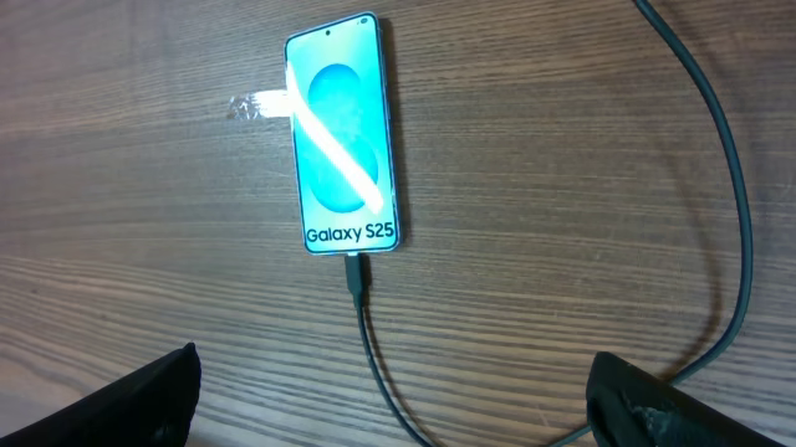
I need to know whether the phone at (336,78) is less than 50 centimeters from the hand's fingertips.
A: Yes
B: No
A: Yes

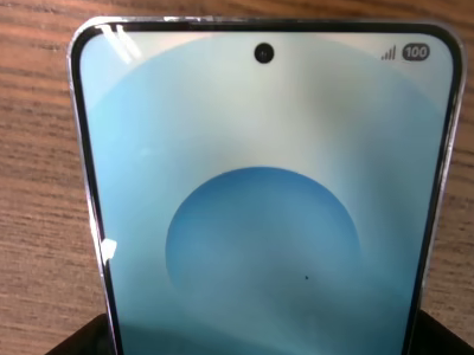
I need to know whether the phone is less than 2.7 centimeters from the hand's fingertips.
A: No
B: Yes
A: No

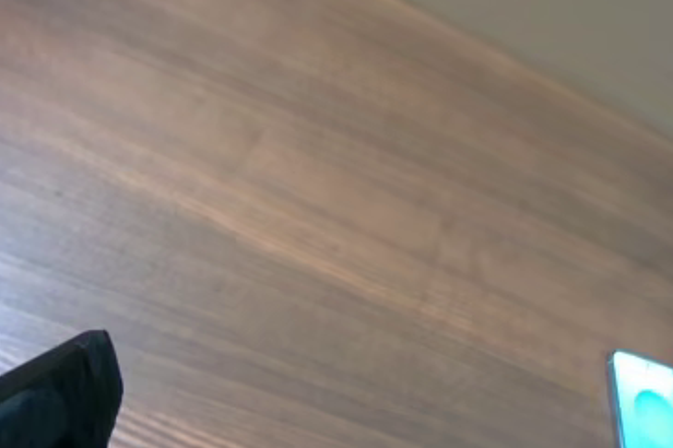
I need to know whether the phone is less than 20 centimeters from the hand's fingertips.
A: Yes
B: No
B: No

